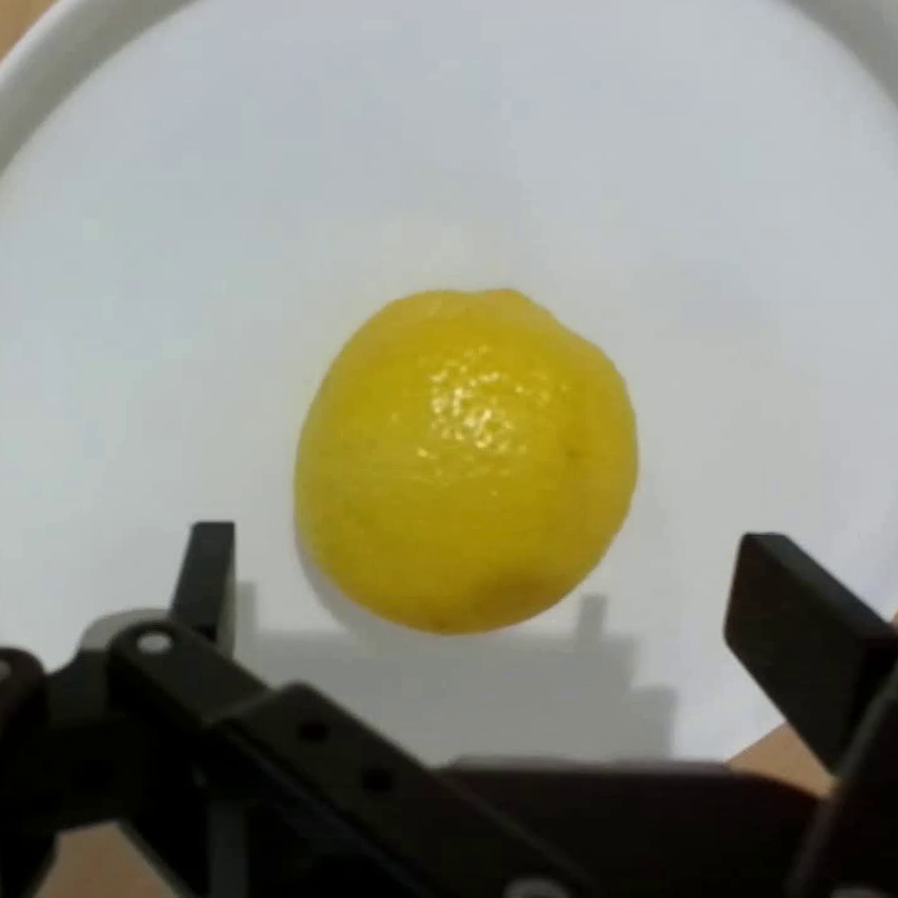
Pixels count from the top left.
The width across the lemon works out to 7 centimetres.
